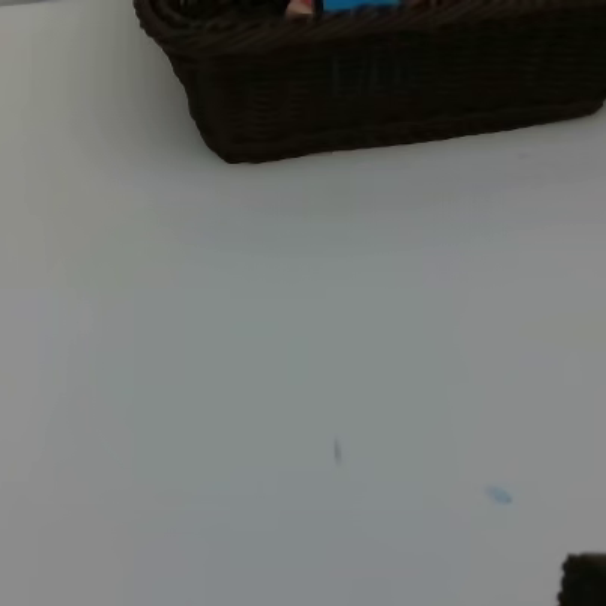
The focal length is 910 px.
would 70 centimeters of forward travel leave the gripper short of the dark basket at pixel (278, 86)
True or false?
False
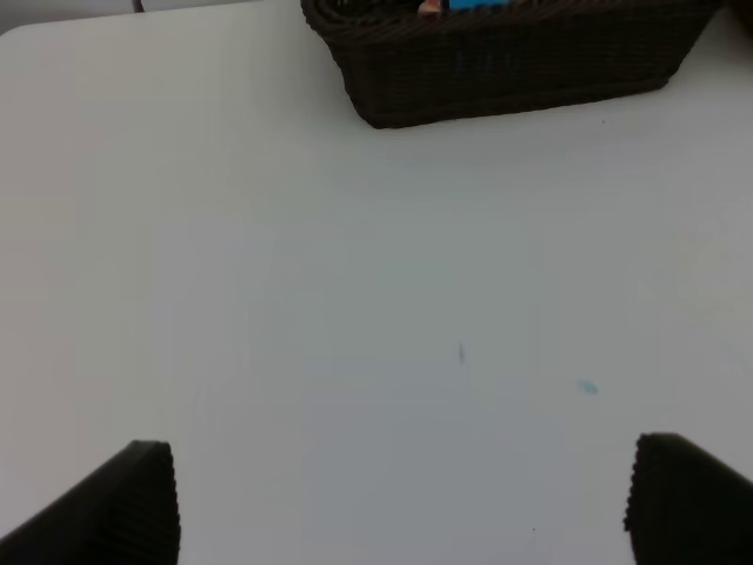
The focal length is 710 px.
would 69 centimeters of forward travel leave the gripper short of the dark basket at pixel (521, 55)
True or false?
False
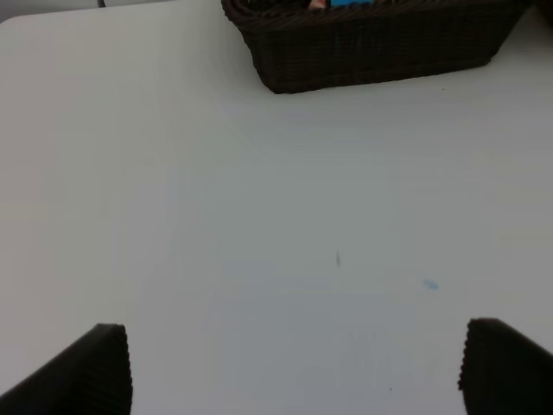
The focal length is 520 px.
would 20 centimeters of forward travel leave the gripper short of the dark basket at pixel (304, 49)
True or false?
True
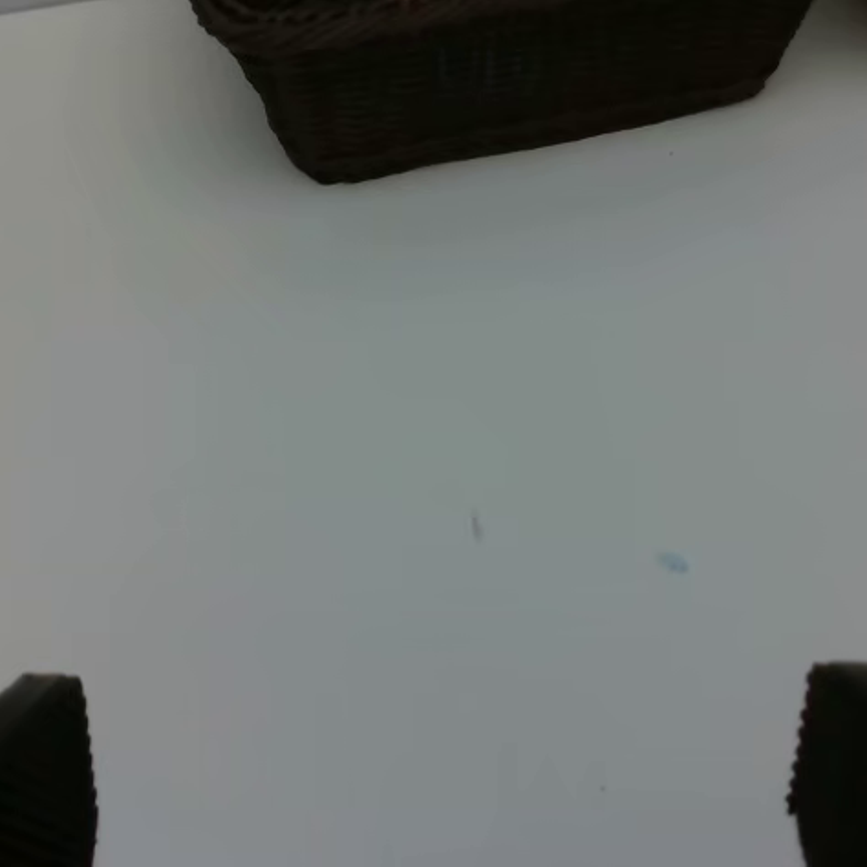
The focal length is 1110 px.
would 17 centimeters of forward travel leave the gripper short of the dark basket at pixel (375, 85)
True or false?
True
